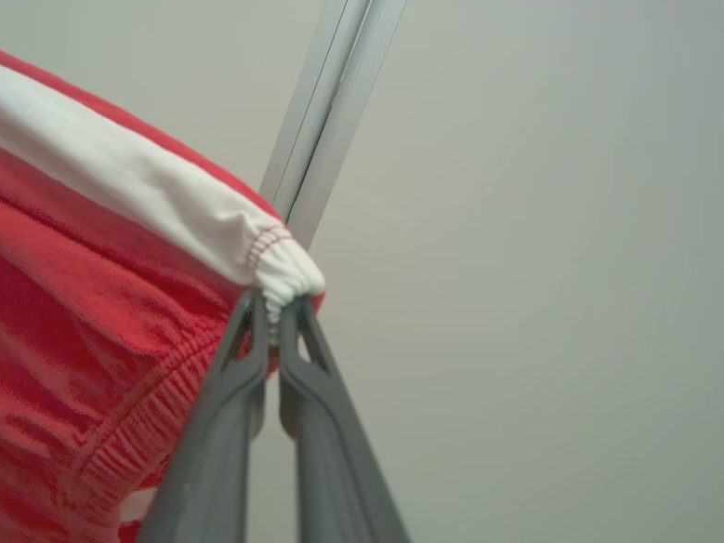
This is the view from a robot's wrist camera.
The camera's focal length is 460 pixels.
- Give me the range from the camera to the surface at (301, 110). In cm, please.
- Approx. 47.0 cm.
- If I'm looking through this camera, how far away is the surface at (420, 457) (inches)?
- Approx. 18.4 in.
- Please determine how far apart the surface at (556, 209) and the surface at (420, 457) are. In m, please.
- Approx. 0.270 m.
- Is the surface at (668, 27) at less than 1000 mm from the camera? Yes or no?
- Yes.
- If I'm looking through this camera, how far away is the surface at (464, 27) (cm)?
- Approx. 45.1 cm.
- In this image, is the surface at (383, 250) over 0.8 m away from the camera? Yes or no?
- No.
